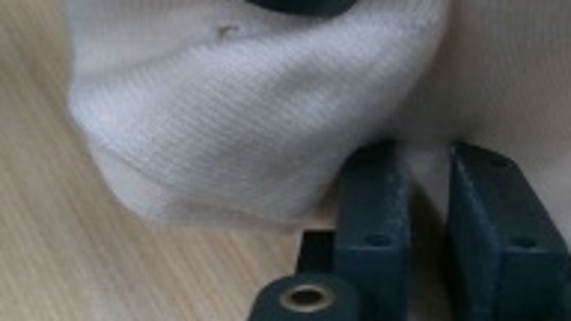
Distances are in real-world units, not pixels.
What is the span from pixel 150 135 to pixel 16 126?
0.07m

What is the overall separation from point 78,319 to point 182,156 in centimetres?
5.1

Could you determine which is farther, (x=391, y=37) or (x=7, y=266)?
(x=7, y=266)

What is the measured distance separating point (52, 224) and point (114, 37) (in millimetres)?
64

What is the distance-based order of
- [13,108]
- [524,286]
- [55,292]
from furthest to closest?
1. [13,108]
2. [55,292]
3. [524,286]

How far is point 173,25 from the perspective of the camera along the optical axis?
7.7 centimetres

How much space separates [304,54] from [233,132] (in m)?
0.01

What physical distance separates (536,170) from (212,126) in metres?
0.05

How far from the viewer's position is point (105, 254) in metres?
0.13

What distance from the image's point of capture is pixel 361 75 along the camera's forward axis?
2.99 inches

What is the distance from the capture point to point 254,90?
0.08 m

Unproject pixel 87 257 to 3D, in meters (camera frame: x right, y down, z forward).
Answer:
(-0.036, 0.018, 0.126)

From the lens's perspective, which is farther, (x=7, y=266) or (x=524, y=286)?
(x=7, y=266)

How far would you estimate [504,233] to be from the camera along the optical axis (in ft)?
0.23

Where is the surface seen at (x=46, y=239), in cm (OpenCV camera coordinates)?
(-4.5, 1.5, 13.0)

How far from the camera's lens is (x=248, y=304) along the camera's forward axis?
0.373 ft

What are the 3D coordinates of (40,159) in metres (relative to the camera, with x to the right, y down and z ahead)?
(-0.050, 0.000, 0.141)

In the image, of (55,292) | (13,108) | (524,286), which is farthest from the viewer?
(13,108)

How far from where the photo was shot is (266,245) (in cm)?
11.9

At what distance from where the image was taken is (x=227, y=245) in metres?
0.12

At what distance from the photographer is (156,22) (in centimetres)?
7.8
